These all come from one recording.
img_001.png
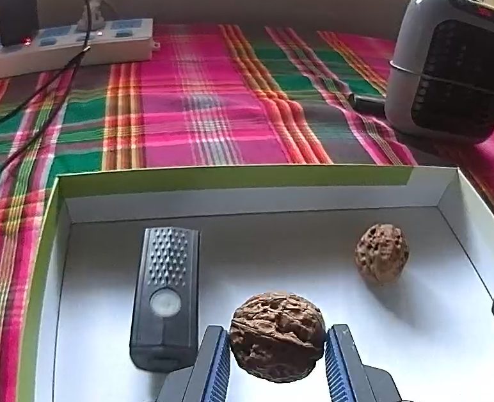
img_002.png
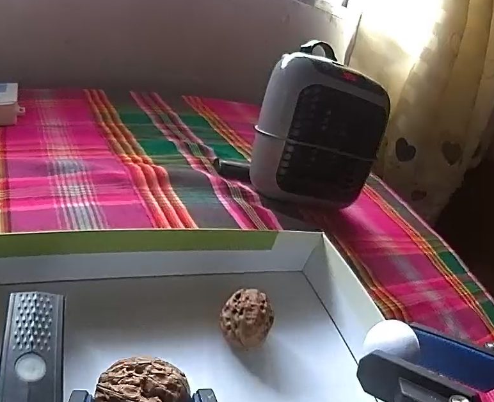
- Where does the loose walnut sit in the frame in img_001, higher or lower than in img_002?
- Higher
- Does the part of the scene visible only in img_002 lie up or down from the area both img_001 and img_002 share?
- Up
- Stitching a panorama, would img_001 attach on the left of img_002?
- Yes
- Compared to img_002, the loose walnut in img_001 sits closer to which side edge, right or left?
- Right
